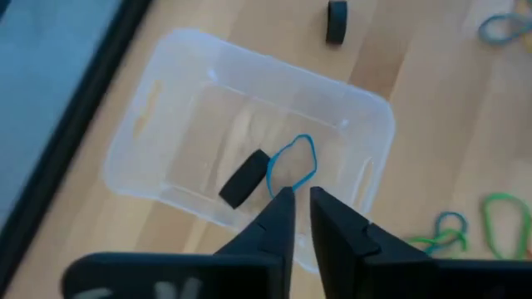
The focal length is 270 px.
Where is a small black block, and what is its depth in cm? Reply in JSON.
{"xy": [243, 179], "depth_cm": 25.6}
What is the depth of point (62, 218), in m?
0.275
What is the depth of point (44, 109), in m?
0.287
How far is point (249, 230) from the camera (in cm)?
6.8
